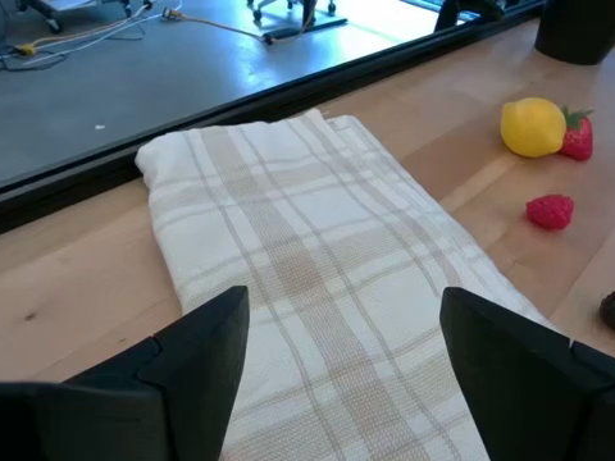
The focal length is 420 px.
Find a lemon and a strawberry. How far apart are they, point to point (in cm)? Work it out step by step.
Lemon: pixel (534, 126), depth ~ 32.1 cm
Strawberry: pixel (577, 145), depth ~ 33.2 cm
Difference across the image ~ 4.2 cm
Depth difference = 33.2 - 32.1 = 1.1 cm
Straight-line distance = sqrt(difference across the image**2 + depth difference**2) = sqrt(4.2**2 + 1.1**2) = 4.3 cm
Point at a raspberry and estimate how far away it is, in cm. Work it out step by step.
Location: (551, 206)
Opposite edges: (550, 195), (550, 229)
Span in the image = 229 - 195 = 34 px
Real span ~ 2.3 cm
Depth = focal length * real span / span in the image = 420 * 2.3 / 34 = 28.4 cm
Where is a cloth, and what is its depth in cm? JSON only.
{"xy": [295, 217], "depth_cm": 24.6}
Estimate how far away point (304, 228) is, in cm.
23.9
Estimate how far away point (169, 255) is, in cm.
22.5
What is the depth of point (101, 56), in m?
2.339
